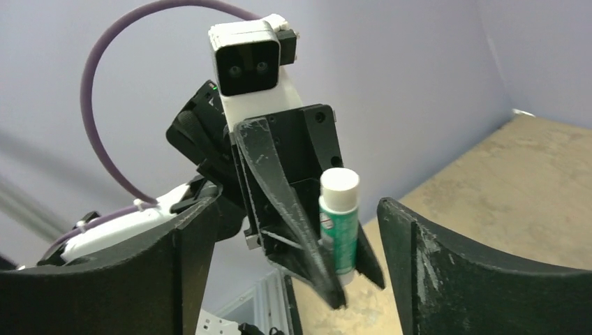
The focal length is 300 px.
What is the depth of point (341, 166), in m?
0.202
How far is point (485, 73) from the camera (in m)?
0.724
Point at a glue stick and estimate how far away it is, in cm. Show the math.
Pixel: (340, 179)
Edges: (321, 226), (358, 226)
Size in pixels = 358 - 321 = 37 px
Physical size ≈ 1.9 cm
Distance from the camera = focal length · physical size / size in pixels = 300 · 1.9 / 37 = 15.4 cm
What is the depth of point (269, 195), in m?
0.185
